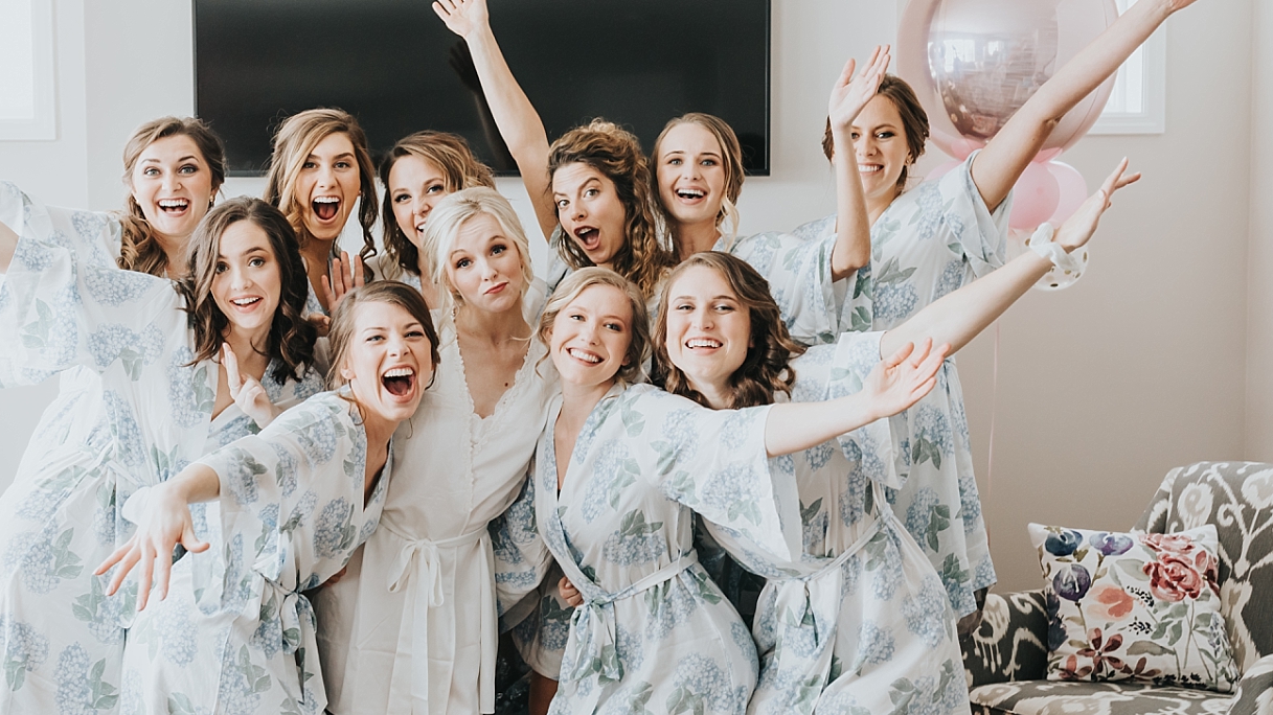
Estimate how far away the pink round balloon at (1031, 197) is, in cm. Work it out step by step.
Opposite edges: (1040, 163), (1029, 233)
Real span ≈ 17.5 cm
Span in pixels = √((1040 − 1029)² + (233 − 163)²) = 71 px
Focal length ≈ 1110 px
Distance = focal length × real span ÷ span in pixels = 1110 × 17.5 ÷ 71 = 273.6 cm
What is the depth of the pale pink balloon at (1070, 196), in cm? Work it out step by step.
Opposite edges: (1054, 160), (1060, 225)
Real span ≈ 16.4 cm
Span in pixels = √((1060 − 1054)² + (225 − 160)²) = 65 px
Distance = focal length × real span ÷ span in pixels = 1110 × 16.4 ÷ 65 = 280.1 cm
